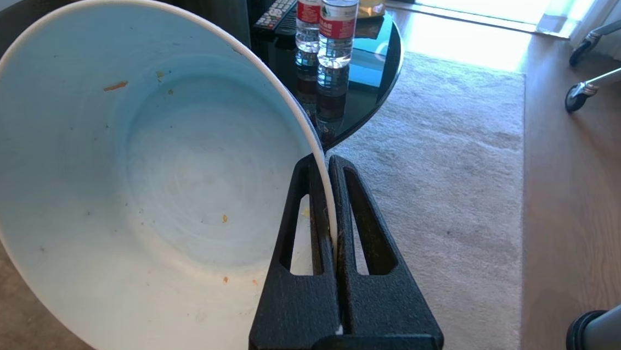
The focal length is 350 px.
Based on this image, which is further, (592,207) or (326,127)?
(592,207)

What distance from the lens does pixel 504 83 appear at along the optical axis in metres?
1.439

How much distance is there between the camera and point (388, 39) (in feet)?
2.445

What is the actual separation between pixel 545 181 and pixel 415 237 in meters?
0.495

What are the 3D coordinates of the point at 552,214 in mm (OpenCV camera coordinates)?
(685, 110, 1015)

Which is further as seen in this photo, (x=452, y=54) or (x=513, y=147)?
(x=452, y=54)

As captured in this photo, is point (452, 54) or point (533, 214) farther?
point (452, 54)

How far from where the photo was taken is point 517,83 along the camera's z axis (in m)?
1.448

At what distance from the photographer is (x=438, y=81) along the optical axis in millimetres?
1439

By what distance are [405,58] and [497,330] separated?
3.740 ft

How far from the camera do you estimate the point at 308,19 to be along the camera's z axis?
2.164 feet

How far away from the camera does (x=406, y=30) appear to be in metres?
1.713

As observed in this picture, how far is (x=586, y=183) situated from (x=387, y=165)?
0.606 meters

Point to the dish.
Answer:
(137,187)

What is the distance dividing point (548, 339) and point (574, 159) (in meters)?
0.657

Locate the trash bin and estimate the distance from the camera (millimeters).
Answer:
(611,331), 700 millimeters

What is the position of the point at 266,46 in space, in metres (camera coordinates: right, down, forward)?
(-0.092, -0.266, 0.727)

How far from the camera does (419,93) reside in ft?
4.520

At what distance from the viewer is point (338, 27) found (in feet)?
2.002
